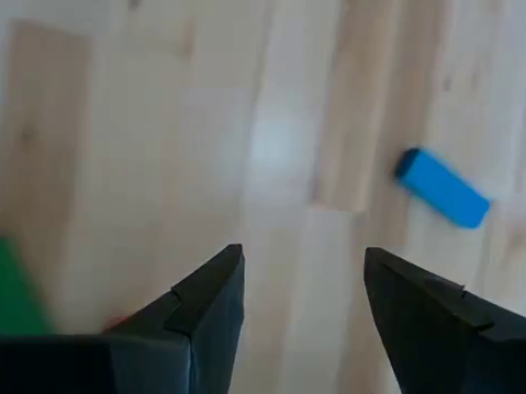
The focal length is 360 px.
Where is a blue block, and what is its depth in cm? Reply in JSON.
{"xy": [425, 176], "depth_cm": 24.7}
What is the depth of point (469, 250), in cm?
28.0
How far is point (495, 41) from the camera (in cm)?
27.7
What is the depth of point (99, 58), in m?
0.19
